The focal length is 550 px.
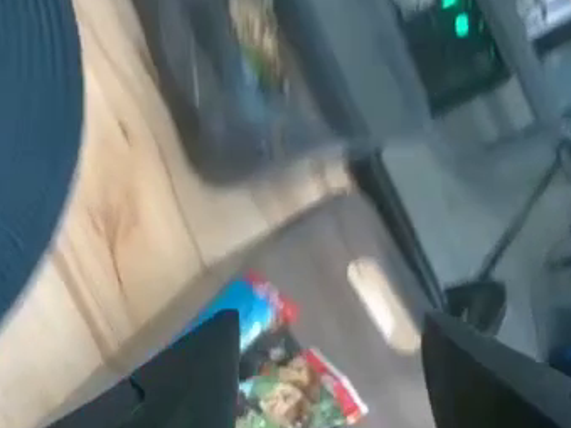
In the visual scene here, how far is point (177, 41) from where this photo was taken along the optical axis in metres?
0.274

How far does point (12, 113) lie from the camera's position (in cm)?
22.2

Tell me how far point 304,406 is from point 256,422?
0.111ft

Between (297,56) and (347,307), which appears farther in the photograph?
(297,56)

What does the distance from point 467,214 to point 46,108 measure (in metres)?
2.787

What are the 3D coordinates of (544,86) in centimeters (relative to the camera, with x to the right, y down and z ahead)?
(129.7, -63.3, 277.2)

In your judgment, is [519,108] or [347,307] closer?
[347,307]

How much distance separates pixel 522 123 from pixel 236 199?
3.253 meters

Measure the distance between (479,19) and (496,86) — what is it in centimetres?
33.2

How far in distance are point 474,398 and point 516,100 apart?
11.209 ft

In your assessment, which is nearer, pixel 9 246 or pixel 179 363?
pixel 179 363

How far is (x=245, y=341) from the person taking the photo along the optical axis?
0.749 feet

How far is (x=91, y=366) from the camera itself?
0.688 ft

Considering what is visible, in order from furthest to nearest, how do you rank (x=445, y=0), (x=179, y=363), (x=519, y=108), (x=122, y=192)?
(x=519, y=108)
(x=445, y=0)
(x=122, y=192)
(x=179, y=363)

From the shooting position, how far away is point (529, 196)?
371.7cm

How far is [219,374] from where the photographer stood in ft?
0.274

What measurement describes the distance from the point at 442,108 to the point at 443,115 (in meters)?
0.076

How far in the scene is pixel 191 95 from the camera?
274 mm

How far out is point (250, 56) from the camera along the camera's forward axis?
0.274 m

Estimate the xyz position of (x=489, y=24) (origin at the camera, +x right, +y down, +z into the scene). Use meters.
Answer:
(0.970, -0.899, 2.650)

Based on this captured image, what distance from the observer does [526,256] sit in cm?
326.3

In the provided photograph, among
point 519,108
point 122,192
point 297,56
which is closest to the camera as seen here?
point 122,192

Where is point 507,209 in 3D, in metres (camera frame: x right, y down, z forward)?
(1.341, -0.022, 3.317)
